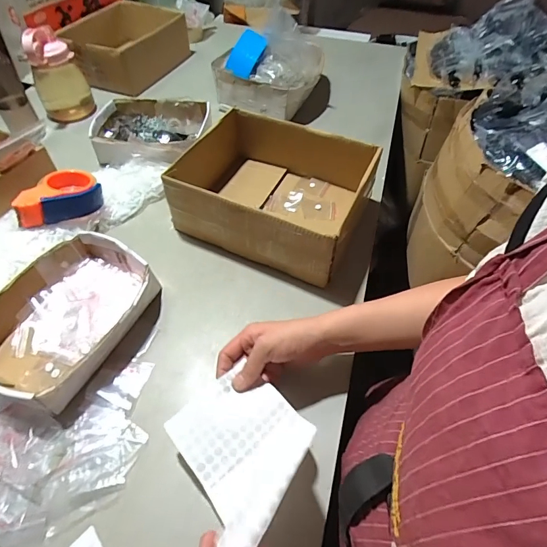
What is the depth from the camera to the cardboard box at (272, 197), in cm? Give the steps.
Edges: (176, 161), (354, 231)
Physical size across the line of sight ≈ 34.9 cm
Size in the image = √((354 − 176)² + (231 − 161)²) = 191 px
Focal length ≈ 370 px
Depth = focal length × physical size ÷ size in the image = 370 × 34.9 ÷ 191 = 67.6 cm
